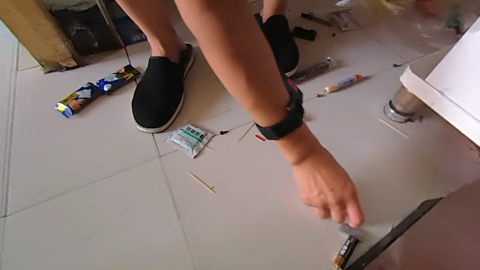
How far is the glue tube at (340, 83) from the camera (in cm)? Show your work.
Endpoints: (324, 91), (361, 75)
Real span ≈ 8.8 cm
Span in the image = √((361 − 324)² + (91 − 75)²) = 40 px
Focal length ≈ 230 px
Depth = focal length × real span ÷ span in the image = 230 × 8.8 ÷ 40 = 50.6 cm
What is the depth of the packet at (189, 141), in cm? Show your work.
Endpoints: (175, 129), (203, 147)
Real span ≈ 6.2 cm
Span in the image = √((203 − 175)² + (147 − 129)²) = 33 px
Depth = focal length × real span ÷ span in the image = 230 × 6.2 ÷ 33 = 43.2 cm
